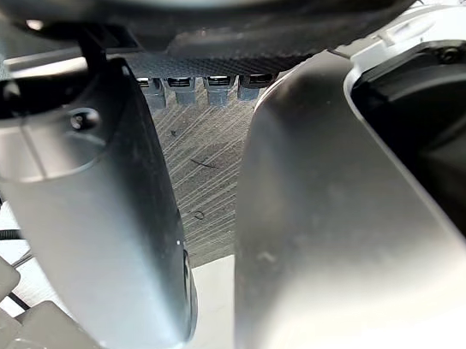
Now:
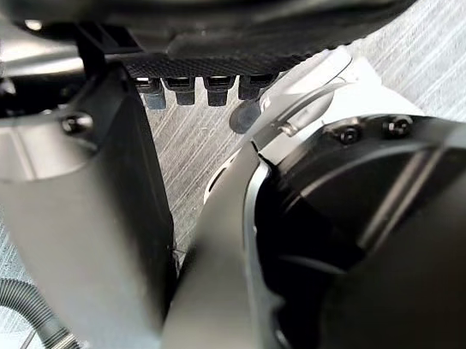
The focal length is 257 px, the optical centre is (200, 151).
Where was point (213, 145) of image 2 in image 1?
hidden
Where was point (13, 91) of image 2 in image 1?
on the gripper
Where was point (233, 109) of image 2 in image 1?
hidden
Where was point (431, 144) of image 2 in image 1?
out of view
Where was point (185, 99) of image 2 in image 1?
on the gripper
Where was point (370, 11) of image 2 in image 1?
on the gripper
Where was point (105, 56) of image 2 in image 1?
on the gripper
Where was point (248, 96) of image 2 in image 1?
on the gripper
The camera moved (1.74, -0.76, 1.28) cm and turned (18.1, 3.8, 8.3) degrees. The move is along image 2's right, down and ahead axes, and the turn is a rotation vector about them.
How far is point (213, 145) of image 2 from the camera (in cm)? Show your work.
In image 1: hidden, so can't triangulate
Depth by eye ≈ 70.7 cm
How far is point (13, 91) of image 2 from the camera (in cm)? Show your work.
In image 1: it moves with the camera, so can't triangulate
Depth by eye ≈ 4.9 cm
